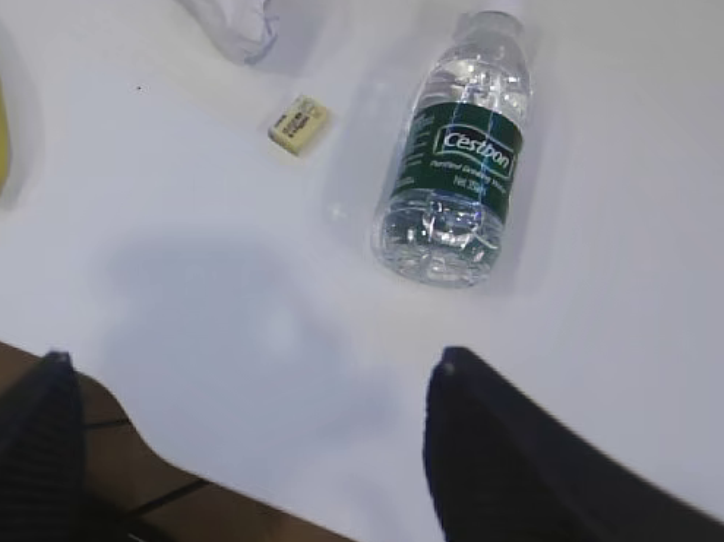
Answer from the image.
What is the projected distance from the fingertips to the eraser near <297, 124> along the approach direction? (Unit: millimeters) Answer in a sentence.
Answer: Measured along the approach axis, the fingertips are short of the eraser near <297, 124> by 303 mm.
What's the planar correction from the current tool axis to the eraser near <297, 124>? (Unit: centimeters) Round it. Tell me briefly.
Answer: You'd move 3 cm right and 5 cm down.
